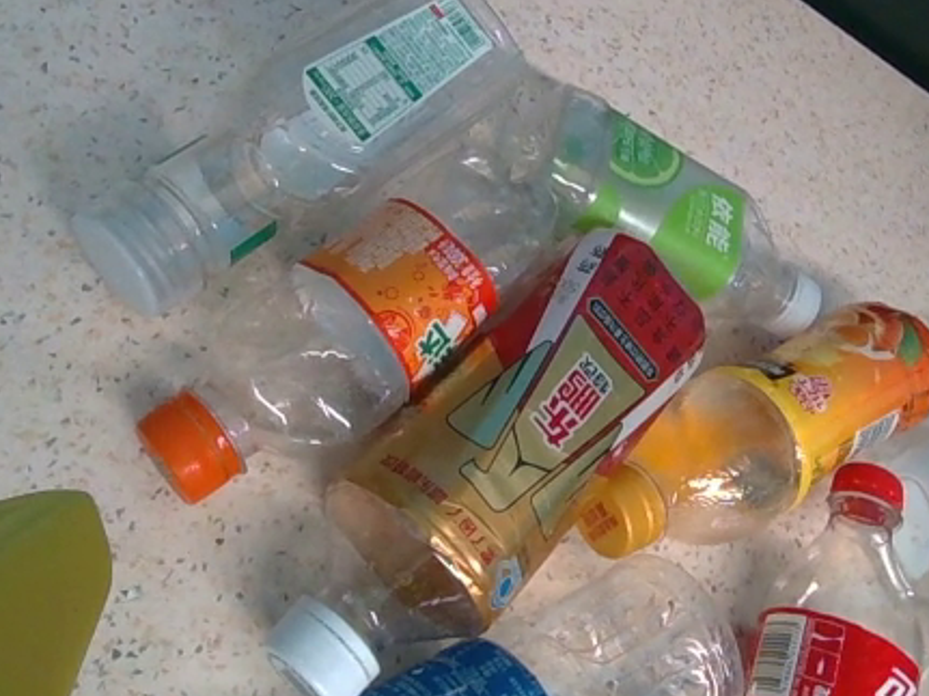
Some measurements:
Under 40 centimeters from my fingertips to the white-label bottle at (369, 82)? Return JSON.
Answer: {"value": true}
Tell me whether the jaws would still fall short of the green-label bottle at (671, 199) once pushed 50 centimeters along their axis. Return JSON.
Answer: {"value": false}
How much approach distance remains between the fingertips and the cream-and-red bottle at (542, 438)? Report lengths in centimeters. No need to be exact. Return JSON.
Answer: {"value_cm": 13}
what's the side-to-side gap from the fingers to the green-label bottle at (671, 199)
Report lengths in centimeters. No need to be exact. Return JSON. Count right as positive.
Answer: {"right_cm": 6}
